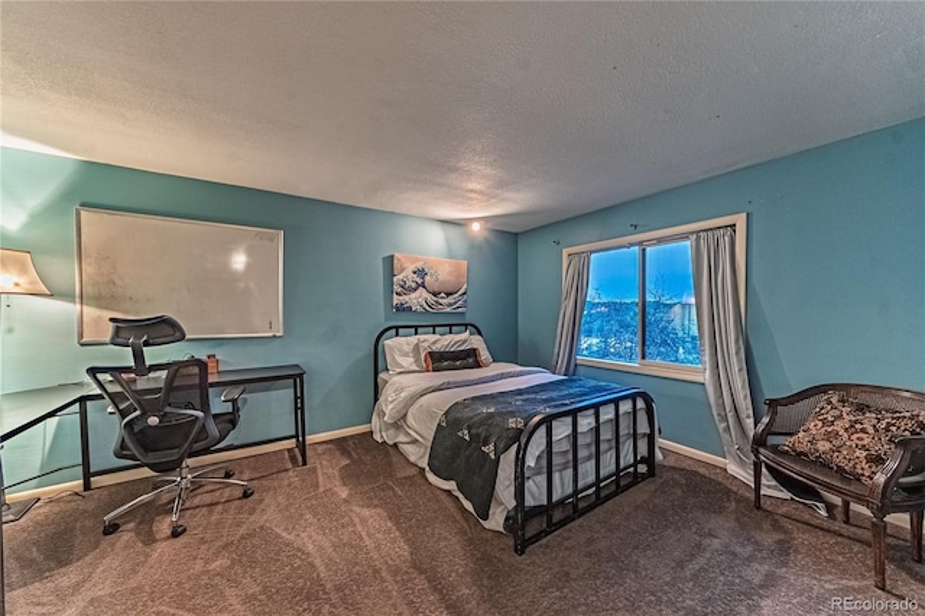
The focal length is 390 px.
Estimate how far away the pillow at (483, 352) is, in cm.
434.0
